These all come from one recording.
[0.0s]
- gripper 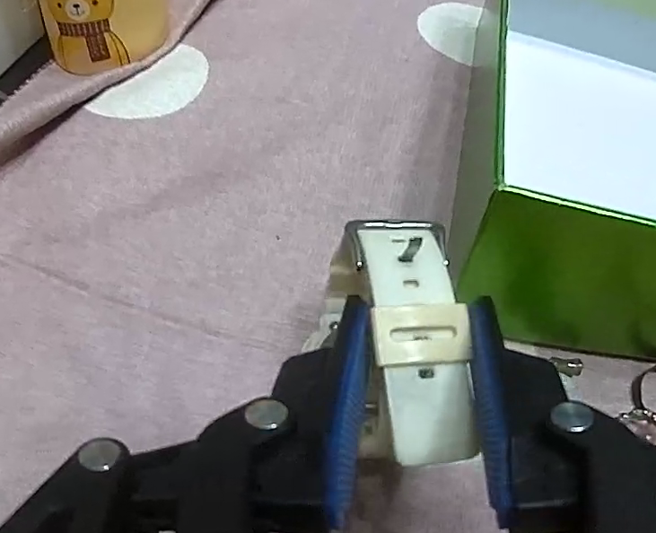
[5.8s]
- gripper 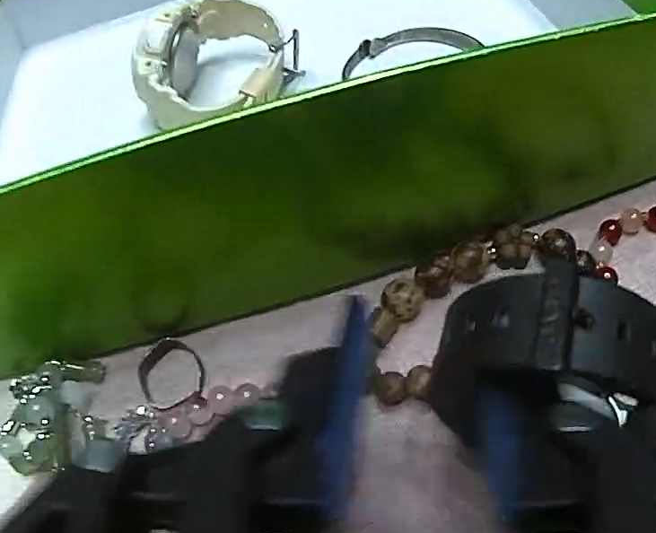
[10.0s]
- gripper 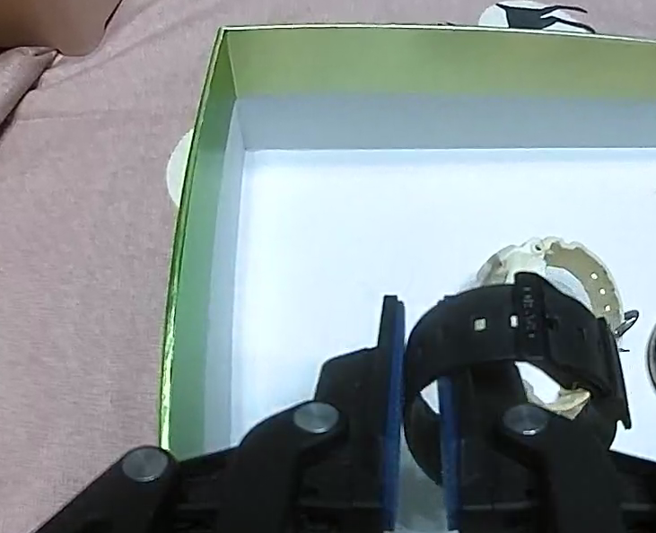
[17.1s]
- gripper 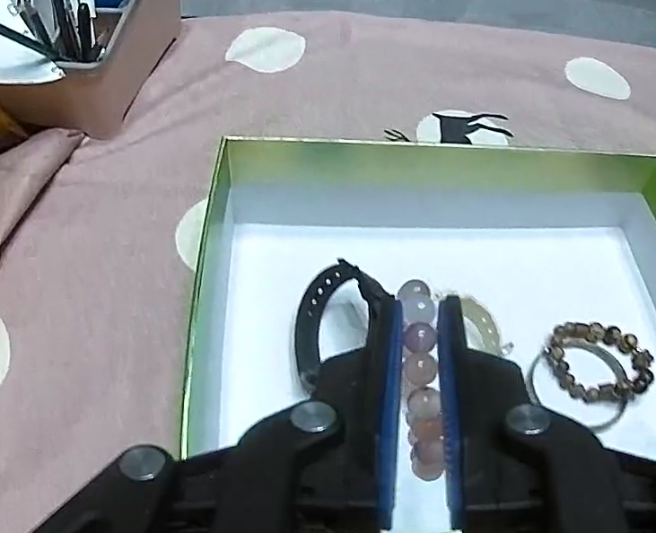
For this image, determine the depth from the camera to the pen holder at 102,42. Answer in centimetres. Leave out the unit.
36.9

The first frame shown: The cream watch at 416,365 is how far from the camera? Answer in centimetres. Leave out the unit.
10.9

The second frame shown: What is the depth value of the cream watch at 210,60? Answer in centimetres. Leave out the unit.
23.6

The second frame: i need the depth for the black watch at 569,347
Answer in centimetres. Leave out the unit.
7.9

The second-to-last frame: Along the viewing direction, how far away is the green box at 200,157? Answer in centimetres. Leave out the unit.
16.9

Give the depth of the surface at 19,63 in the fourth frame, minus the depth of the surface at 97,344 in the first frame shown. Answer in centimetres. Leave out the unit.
13.5

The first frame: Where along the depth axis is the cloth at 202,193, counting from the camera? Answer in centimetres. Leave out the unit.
21.7

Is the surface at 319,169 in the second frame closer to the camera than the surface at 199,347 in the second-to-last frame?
Yes.

